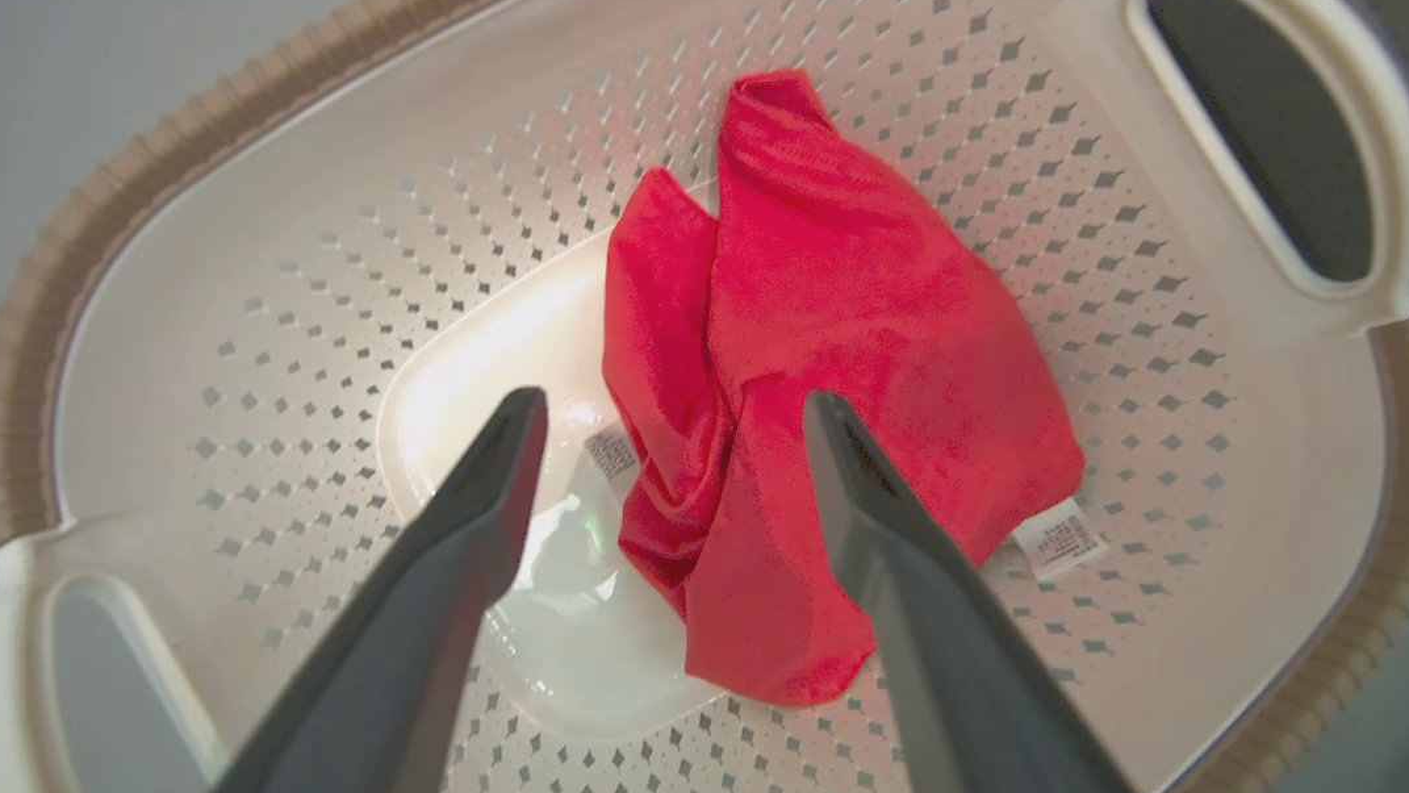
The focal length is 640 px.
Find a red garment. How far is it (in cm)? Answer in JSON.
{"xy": [868, 341], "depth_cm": 22.1}
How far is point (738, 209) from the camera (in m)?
0.248
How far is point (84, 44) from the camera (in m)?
0.275
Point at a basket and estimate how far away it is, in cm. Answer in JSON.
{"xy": [210, 354], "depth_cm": 14.6}
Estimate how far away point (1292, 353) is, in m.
0.176
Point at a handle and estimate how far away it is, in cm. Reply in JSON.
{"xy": [1276, 120], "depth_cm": 15.8}
